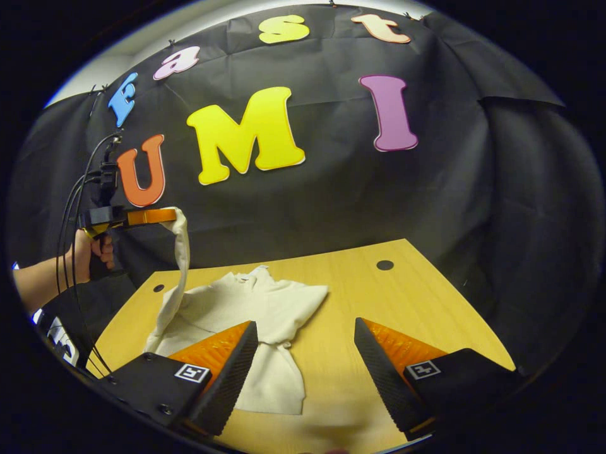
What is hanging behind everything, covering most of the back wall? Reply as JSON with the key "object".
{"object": "black cloth backdrop"}
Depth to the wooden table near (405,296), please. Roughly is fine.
44 cm.
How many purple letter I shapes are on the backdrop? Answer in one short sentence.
There is one purple letter I.
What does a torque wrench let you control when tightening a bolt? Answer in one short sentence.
It lets you control how much turning force is applied to the bolt.
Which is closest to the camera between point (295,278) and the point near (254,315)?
The point near (254,315).
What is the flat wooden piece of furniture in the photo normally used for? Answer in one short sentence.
It is a table, normally used for holding things while people work or eat.
